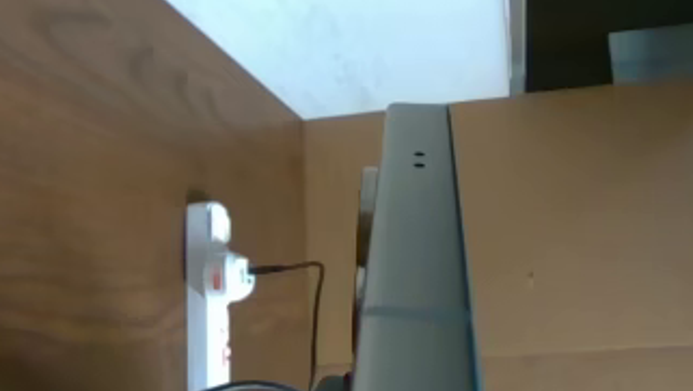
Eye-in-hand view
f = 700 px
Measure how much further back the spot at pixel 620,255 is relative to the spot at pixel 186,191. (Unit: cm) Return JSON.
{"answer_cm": 23.9}
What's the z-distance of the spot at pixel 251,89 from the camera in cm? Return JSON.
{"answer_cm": 99.3}
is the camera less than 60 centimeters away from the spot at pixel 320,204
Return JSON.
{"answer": false}
